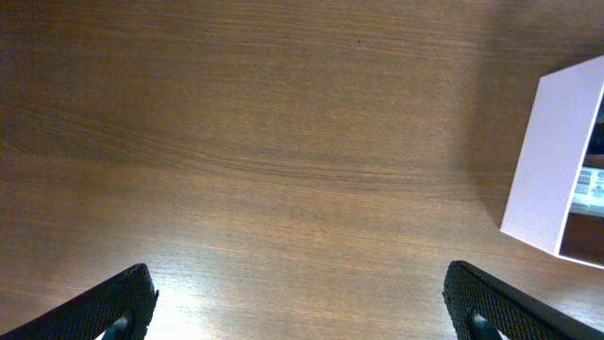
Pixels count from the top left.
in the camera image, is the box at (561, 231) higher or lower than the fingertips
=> Higher.
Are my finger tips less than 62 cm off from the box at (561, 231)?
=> Yes.
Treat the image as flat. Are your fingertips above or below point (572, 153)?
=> Below.
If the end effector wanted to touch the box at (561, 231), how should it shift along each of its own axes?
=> Right by 24.0 cm; down by 10.3 cm; forward by 15.8 cm.
